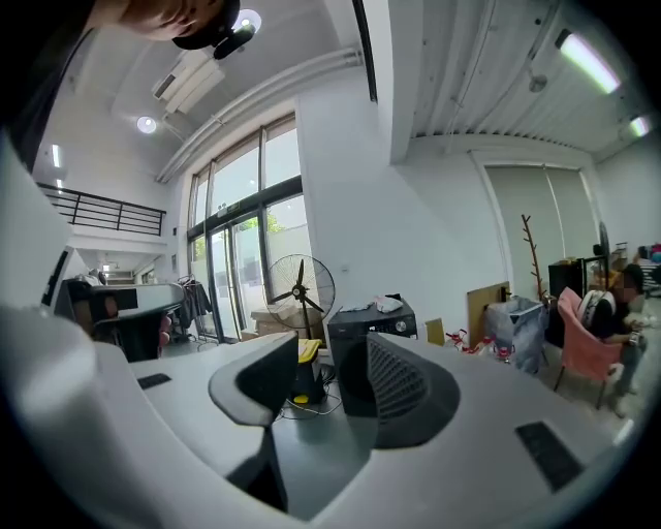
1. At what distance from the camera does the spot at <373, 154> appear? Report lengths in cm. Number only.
187
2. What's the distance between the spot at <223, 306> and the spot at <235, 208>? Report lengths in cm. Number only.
221
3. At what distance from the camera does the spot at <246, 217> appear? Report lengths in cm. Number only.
292
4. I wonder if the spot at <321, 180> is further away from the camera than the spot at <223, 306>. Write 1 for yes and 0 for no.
0
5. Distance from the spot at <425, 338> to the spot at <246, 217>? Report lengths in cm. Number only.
356
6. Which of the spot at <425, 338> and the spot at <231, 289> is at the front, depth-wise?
spot at <425, 338>
